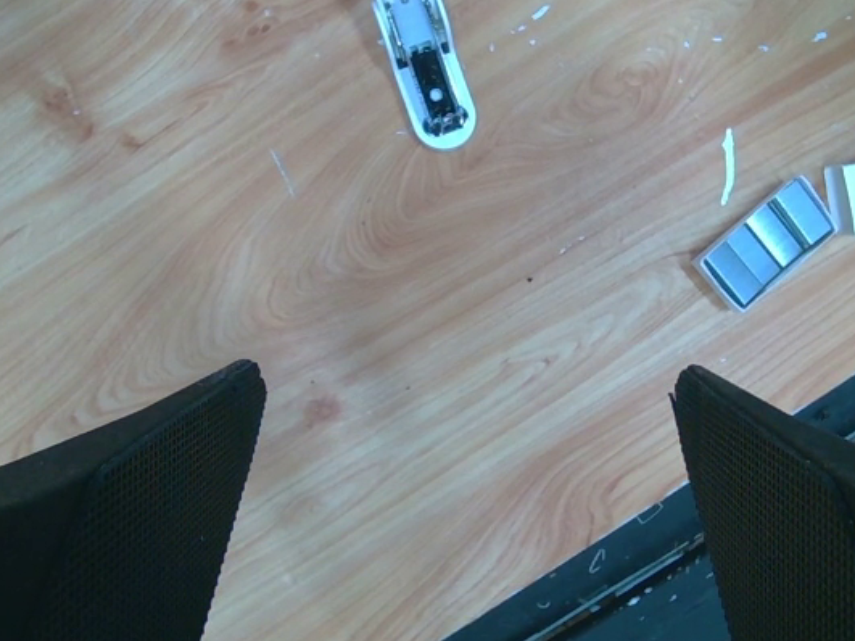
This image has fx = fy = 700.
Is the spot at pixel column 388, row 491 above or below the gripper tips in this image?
In the image, the spot at pixel column 388, row 491 is below the gripper tips.

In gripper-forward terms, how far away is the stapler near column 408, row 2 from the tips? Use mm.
182 mm more.

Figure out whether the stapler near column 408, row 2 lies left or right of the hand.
I'm going with left.

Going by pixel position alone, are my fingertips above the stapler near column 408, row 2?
No.

